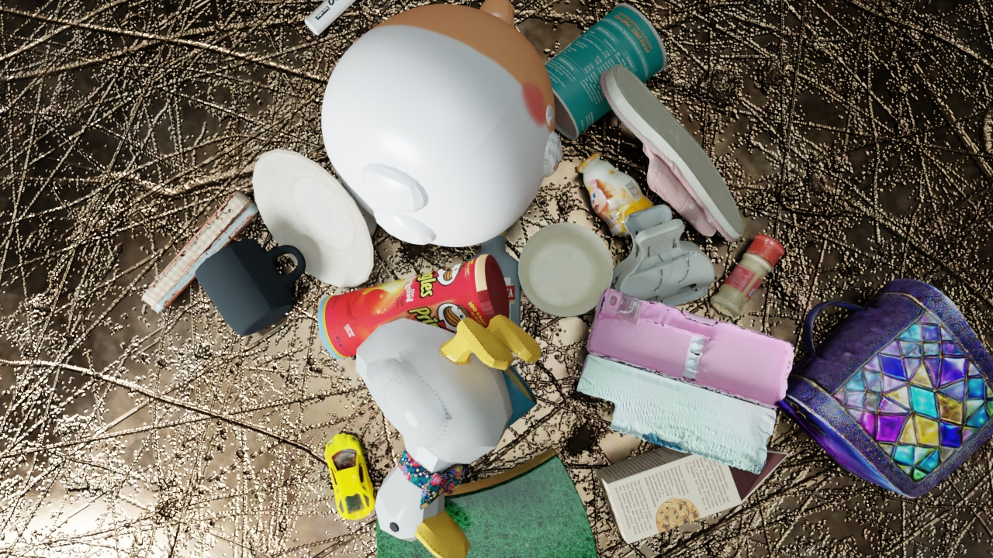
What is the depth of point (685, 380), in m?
0.798
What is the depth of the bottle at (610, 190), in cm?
89.7
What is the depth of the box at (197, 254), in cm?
90.1
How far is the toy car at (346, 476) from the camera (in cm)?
88.5
